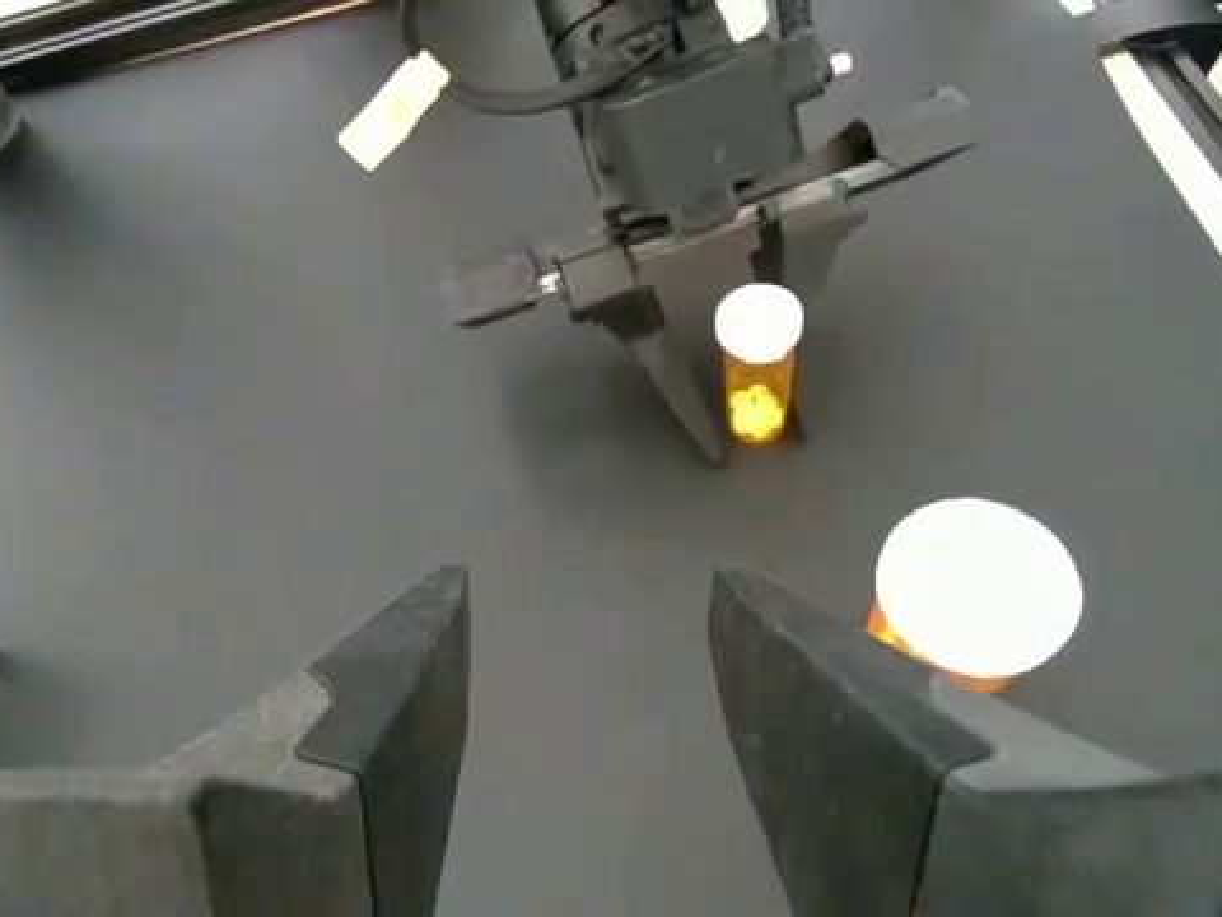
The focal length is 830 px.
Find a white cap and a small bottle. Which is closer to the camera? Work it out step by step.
White cap: pixel (978, 589), depth ≈ 20.4 cm
Small bottle: pixel (759, 314), depth ≈ 26.7 cm
Compare the depths: 20.4 < 26.7
Closer to the camera: white cap
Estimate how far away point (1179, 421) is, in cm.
27.8
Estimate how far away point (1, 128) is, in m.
0.54
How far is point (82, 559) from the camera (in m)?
0.36
